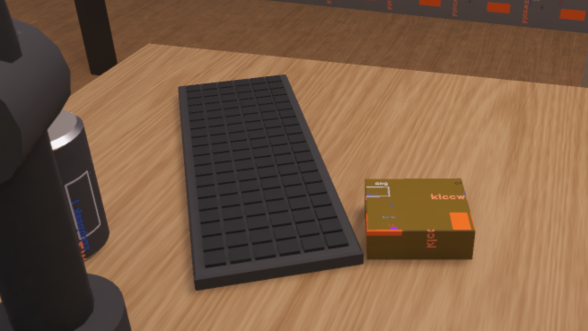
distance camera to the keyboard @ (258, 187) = 60.0 cm.
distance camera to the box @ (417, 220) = 52.4 cm.
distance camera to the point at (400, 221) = 52.4 cm.
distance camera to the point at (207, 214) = 56.7 cm.
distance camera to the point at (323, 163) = 63.6 cm.
